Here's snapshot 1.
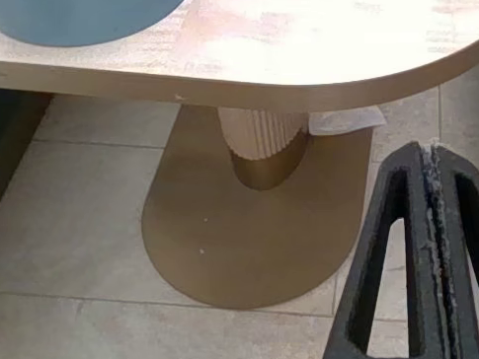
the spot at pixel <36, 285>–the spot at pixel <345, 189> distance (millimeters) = 541
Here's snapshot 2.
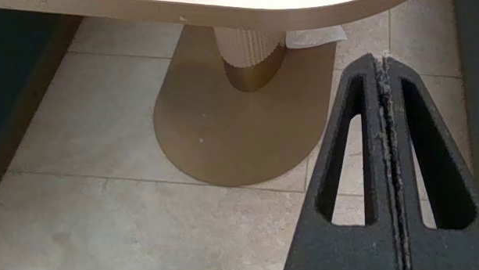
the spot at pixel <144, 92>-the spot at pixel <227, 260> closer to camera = spot at pixel <227, 260>
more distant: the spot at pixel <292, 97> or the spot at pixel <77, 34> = spot at pixel <77, 34>
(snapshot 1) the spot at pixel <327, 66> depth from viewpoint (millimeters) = 322
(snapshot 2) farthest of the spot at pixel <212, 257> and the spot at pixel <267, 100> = spot at pixel <267, 100>
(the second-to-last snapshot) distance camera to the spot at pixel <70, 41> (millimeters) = 347
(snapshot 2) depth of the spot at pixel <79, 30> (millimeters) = 1329
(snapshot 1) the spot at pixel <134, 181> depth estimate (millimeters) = 1220
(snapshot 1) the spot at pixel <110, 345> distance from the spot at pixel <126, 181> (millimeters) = 320
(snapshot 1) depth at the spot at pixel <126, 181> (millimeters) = 1225
